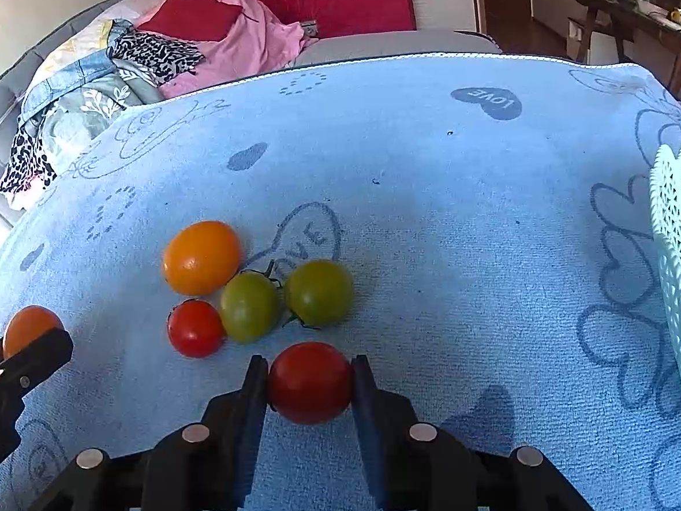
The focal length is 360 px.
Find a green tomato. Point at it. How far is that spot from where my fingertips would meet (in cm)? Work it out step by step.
Where the fingertips would meet: pixel (308, 376), depth: about 12.9 cm
Green tomato: pixel (317, 288), depth: about 14.6 cm
Forward = object depth - fingertip depth = 14.6 - 12.9 = 1.7 cm
Right of the fingertips: about 0.4 cm
Down from the fingertips: about -3.2 cm
Distance = sqrt(forward^2 + right^2 + down^2) = sqrt(1.7^2 + 0.4^2 + (-3.2)^2) = 3.6 cm
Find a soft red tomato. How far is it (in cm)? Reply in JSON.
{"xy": [311, 377], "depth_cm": 11.0}
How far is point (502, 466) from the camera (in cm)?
6.7
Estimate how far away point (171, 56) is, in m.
1.030
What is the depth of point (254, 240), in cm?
20.8
